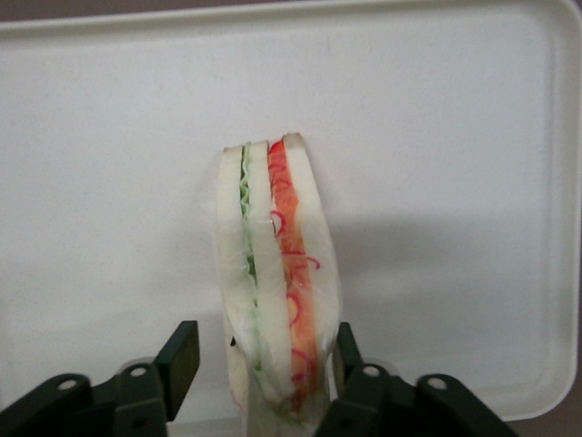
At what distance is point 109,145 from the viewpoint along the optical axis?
0.203m

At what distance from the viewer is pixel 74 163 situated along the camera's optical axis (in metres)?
0.203

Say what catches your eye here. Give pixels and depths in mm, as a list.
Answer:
- sandwich [273,282]: 142 mm

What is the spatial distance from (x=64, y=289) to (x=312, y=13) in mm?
219

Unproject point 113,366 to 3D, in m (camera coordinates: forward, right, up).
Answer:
(0.220, -0.113, -0.090)

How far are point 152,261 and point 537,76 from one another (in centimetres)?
25.8

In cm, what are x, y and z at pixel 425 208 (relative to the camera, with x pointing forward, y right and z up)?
(21.8, 8.2, 0.9)

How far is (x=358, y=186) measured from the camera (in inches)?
8.43

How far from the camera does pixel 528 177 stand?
8.61 inches

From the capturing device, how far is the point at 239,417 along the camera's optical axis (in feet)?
0.755

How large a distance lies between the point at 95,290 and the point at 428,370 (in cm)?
21.8

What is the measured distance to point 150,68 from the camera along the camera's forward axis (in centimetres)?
19.8

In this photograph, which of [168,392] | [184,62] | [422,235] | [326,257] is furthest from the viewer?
[422,235]

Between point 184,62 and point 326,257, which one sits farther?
point 184,62

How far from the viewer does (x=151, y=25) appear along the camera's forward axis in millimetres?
194

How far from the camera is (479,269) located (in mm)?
225

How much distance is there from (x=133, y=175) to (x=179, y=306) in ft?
0.275

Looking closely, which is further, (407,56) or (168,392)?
(407,56)
